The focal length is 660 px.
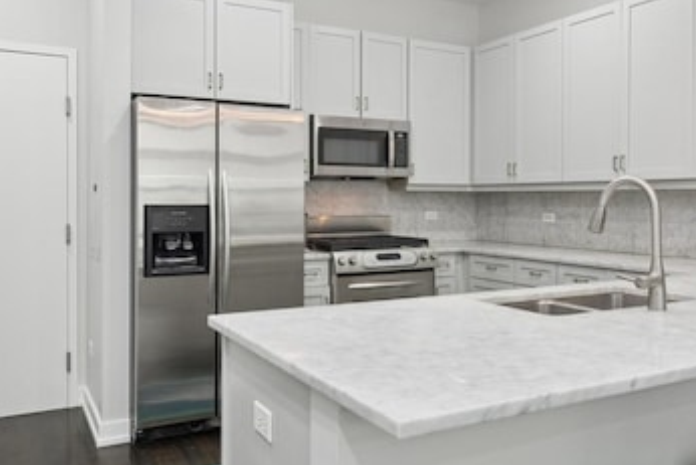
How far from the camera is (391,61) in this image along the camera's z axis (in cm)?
464

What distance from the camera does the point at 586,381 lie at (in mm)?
1227

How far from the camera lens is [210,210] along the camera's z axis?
3466 millimetres

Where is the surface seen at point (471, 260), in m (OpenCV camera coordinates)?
(0.88, 0.20, 4.62)

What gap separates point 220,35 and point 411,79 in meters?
1.54

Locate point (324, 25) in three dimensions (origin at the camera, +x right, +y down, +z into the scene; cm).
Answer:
(-16, -147, 462)

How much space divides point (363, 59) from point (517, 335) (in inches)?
128

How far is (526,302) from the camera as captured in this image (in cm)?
235

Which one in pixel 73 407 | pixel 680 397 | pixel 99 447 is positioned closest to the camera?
pixel 680 397

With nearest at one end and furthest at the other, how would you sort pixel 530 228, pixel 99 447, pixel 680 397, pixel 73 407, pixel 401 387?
pixel 401 387 < pixel 680 397 < pixel 99 447 < pixel 73 407 < pixel 530 228

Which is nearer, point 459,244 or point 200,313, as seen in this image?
point 200,313

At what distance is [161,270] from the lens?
133 inches

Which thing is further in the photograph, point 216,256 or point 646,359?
point 216,256

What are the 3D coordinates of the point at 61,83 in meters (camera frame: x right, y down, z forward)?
(-1.67, -0.87, 3.88)

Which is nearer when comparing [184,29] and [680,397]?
[680,397]

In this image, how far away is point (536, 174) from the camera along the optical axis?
440 centimetres

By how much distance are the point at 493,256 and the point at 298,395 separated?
10.4 ft

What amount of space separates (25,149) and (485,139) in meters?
3.07

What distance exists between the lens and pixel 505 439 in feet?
4.62

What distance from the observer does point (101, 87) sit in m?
3.40

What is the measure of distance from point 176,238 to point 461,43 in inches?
119

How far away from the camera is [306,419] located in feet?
4.45

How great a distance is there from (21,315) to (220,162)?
4.99ft
